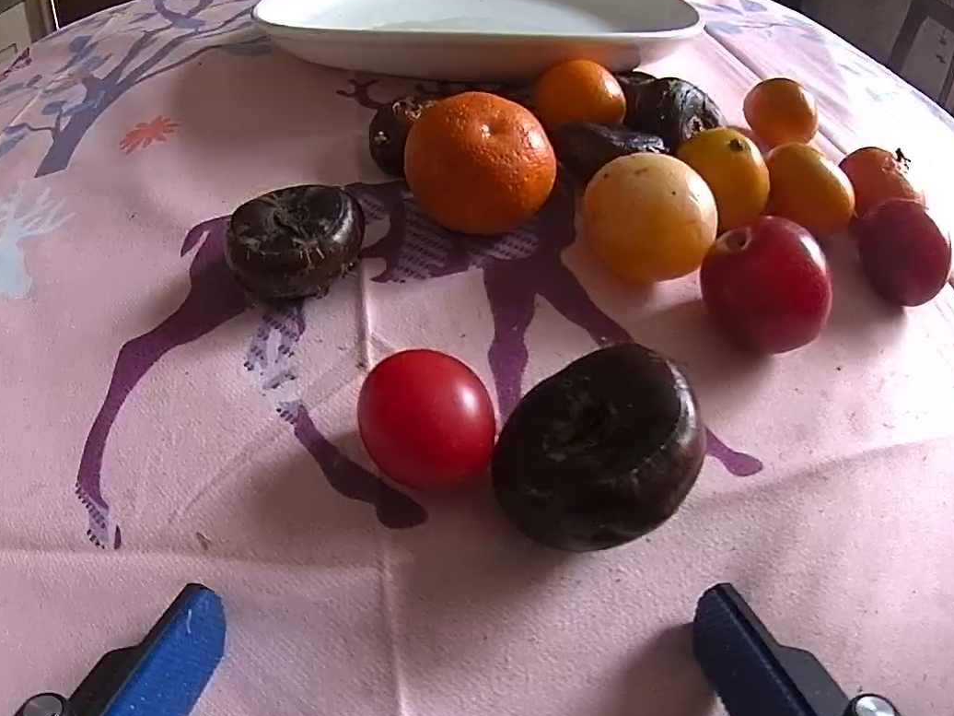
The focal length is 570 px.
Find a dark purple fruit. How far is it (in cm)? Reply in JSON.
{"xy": [600, 453], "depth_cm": 10.0}
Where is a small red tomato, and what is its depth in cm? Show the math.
Location: (426, 416)
Edges: (426, 349), (426, 488)
Size in the image = 488 - 349 = 139 px
Real size ~ 2.9 cm
Depth = focal length * real size / size in the image = 570 * 2.9 / 139 = 11.9 cm
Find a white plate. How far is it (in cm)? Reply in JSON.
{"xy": [457, 17], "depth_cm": 28.8}
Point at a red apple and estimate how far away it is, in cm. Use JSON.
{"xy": [764, 278], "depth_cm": 12.8}
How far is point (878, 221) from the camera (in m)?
0.15
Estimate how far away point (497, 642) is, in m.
0.11
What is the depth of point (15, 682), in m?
0.10
